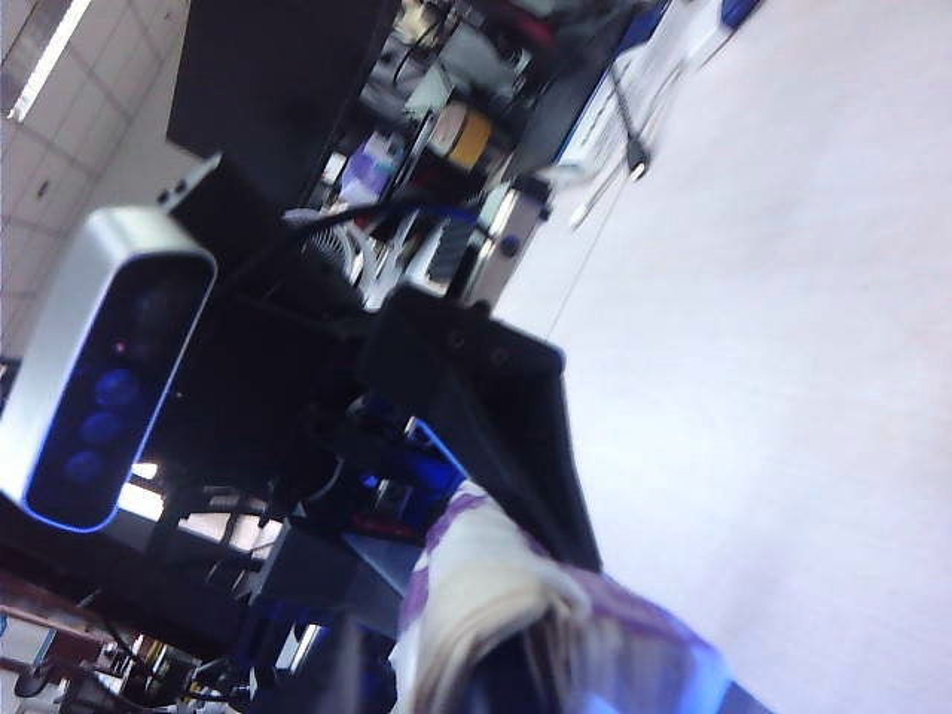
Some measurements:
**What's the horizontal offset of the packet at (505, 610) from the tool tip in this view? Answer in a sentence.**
Measured left/right from the fingertips, the packet at (505, 610) sits 0.5 inches to the right.

